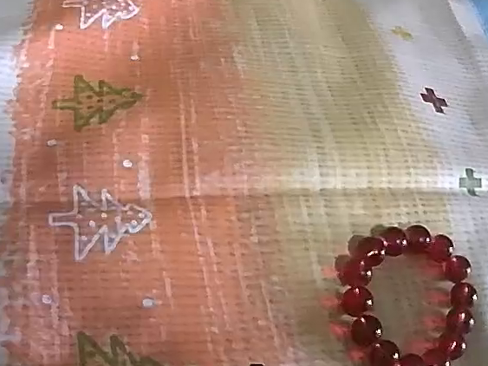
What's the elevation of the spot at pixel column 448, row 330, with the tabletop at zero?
about 0.0 cm

